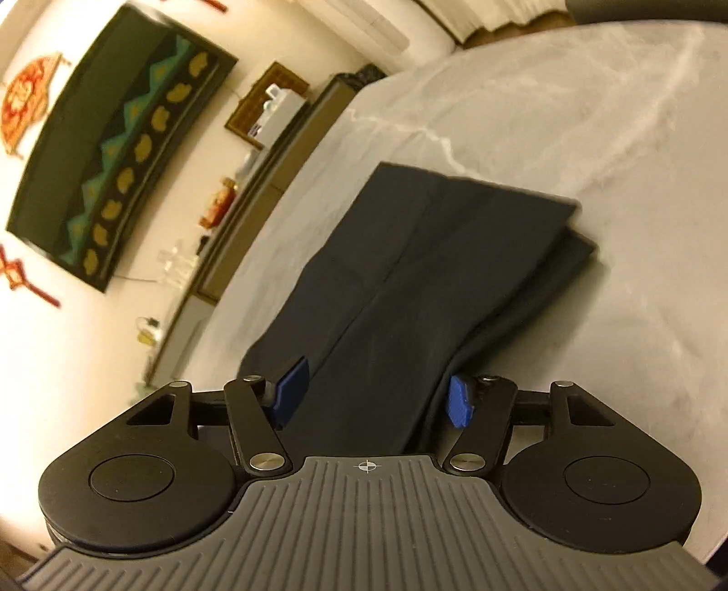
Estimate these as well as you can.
(1) Which object, the point at x=250, y=228 or the point at x=228, y=318, has more distance to the camera?
Options: the point at x=250, y=228 | the point at x=228, y=318
Solution: the point at x=250, y=228
(2) Give me the range from the camera to the low cabinet near x=255, y=191.
Options: 138mm | 1390mm | 299mm | 644mm
Solution: 1390mm
(3) How far does the point at x=613, y=90 lie from the point of view of this shot?
Options: 141mm | 216mm
Solution: 141mm
(4) The point at x=600, y=80 or the point at x=527, y=73: which one is farther away from the camera?
Options: the point at x=600, y=80 | the point at x=527, y=73
Solution: the point at x=527, y=73
(5) Give me the depth of the point at x=137, y=229.
Options: 746mm | 1504mm
Solution: 1504mm
